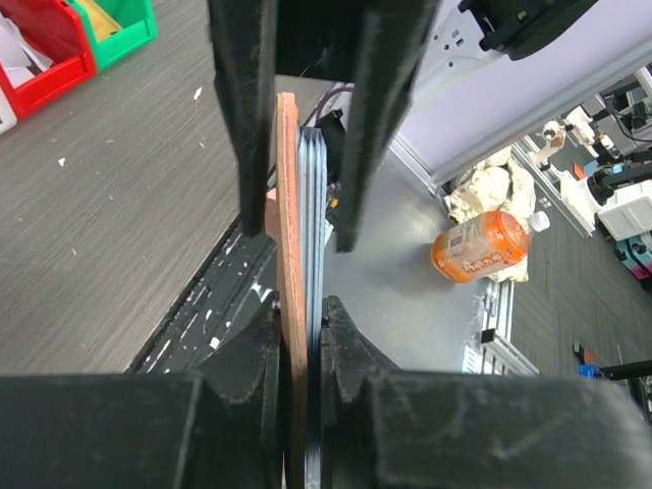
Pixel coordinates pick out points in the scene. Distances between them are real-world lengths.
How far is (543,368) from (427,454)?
2904 mm

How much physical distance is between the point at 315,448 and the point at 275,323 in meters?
0.032

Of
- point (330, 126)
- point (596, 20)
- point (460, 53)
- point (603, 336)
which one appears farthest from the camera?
point (603, 336)

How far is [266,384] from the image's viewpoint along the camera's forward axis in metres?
0.083

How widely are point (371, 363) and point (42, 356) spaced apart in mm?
415

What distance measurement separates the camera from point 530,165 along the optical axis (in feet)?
4.225

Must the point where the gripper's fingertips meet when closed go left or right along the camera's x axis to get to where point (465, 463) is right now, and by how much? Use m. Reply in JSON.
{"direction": "right", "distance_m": 0.019}

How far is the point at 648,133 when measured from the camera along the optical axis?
35.04 inches

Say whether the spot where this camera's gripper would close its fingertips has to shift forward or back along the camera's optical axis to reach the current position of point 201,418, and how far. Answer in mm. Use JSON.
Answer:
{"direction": "back", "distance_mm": 109}

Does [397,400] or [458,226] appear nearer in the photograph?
[397,400]

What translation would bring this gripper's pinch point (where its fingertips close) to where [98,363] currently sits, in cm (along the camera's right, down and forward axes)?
(-21.4, 9.8, 27.0)

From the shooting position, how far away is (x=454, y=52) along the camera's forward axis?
47.2 cm

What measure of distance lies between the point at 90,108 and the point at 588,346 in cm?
339.3

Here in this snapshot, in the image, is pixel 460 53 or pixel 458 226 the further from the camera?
pixel 458 226

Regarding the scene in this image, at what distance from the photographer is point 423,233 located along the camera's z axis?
2.847 ft

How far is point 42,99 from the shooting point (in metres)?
0.451

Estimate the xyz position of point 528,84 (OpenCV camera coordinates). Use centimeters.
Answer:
(35.4, -28.1, 78.5)

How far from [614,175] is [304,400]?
4.896ft

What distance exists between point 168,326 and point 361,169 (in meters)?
0.409

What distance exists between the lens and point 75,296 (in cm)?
42.9

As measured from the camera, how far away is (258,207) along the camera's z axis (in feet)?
0.435

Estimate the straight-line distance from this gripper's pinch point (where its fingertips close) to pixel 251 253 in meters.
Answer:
0.448

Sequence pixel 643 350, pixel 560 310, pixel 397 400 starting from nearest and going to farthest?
pixel 397 400
pixel 560 310
pixel 643 350

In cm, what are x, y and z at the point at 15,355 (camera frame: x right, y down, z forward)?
(-27.8, 9.9, 37.8)

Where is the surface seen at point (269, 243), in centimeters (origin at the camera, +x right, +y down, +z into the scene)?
(-8.0, -0.1, 61.3)

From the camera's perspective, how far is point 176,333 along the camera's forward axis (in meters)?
0.479
